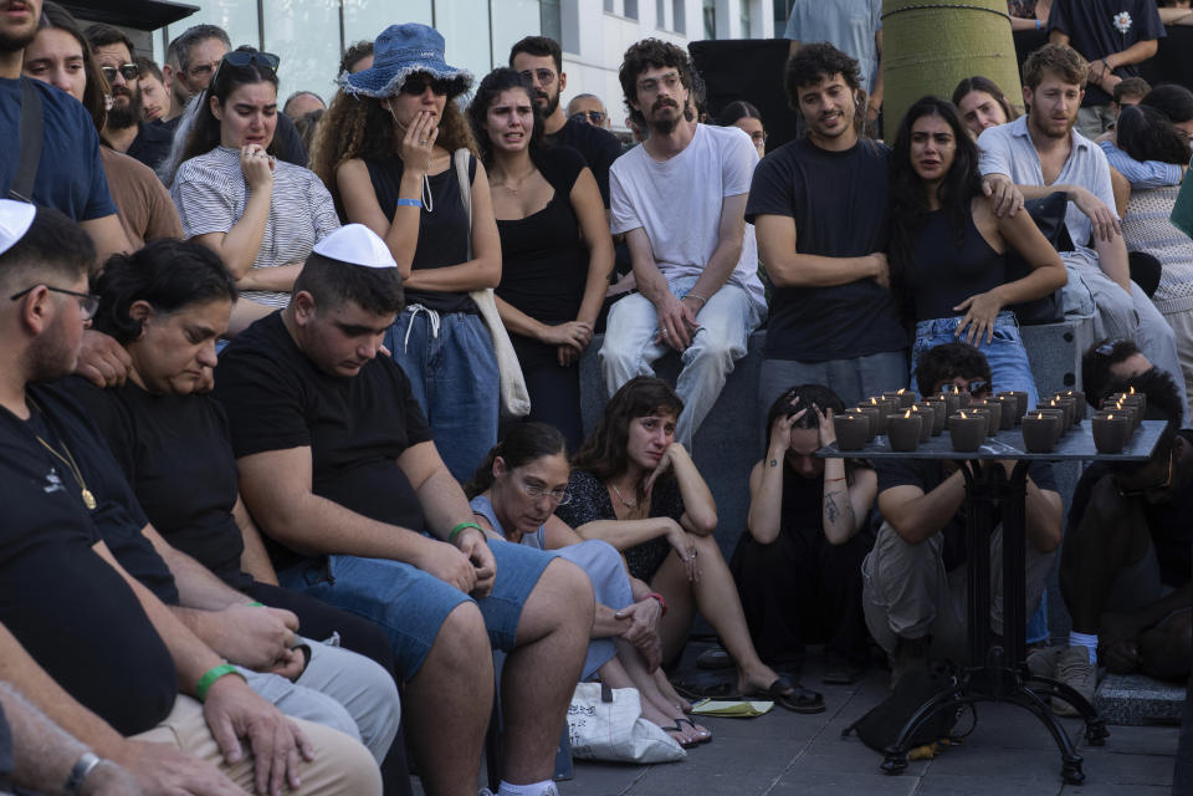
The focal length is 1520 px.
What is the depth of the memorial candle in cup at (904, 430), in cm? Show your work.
Endpoints: (905, 408), (905, 452)
Physical size ≈ 12.8 cm
Apparent size = 452 - 408 = 44 px
Distance from the camera = focal length × physical size / apparent size = 1520 × 12.8 / 44 = 442.2 cm
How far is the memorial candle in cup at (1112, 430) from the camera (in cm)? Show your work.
Endpoints: (1110, 412), (1110, 454)
Physical size ≈ 12.0 cm
Apparent size = 454 - 412 = 42 px
Distance from the camera = focal length × physical size / apparent size = 1520 × 12.0 / 42 = 434.3 cm
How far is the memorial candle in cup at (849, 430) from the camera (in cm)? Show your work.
Endpoints: (851, 413), (851, 451)
Physical size ≈ 11.6 cm
Apparent size = 451 - 413 = 38 px
Distance from the camera = focal length × physical size / apparent size = 1520 × 11.6 / 38 = 464.0 cm
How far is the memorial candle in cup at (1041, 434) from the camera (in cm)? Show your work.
Endpoints: (1040, 410), (1040, 453)
Physical size ≈ 12.5 cm
Apparent size = 453 - 410 = 43 px
Distance from the camera = focal length × physical size / apparent size = 1520 × 12.5 / 43 = 441.9 cm
